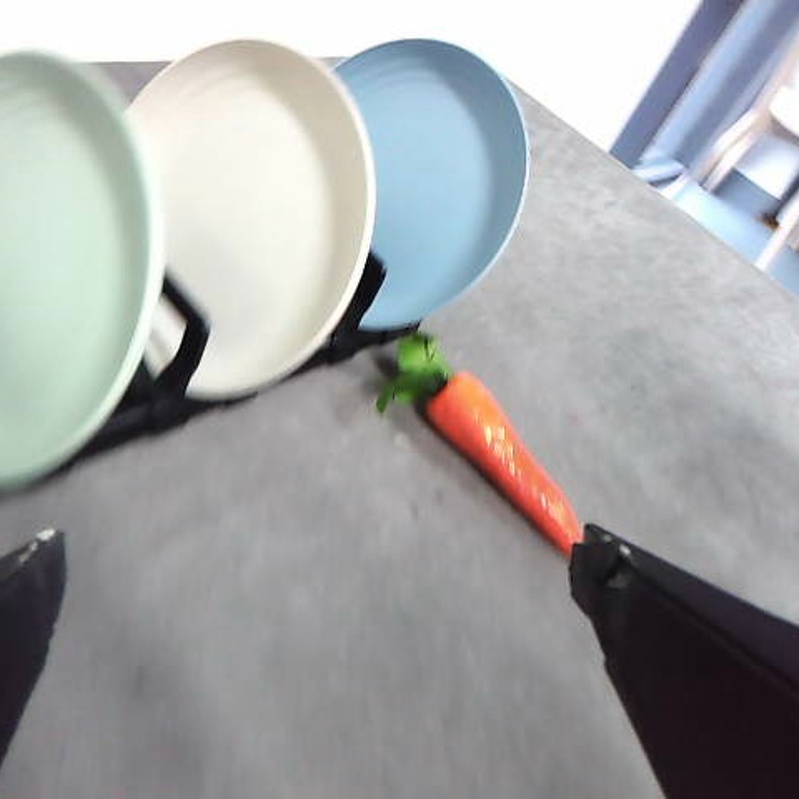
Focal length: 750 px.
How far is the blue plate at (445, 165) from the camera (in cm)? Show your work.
Physical span: about 18.0 cm
Opposite edges: (425, 39), (451, 300)
Span in the image = sqrt((451 - 425)^2 + (300 - 39)^2) = 262 px
Depth = focal length * physical span / span in the image = 750 * 18.0 / 262 = 51.5 cm
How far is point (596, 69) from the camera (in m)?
1.311
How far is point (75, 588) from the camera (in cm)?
36.9
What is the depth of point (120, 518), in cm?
40.3
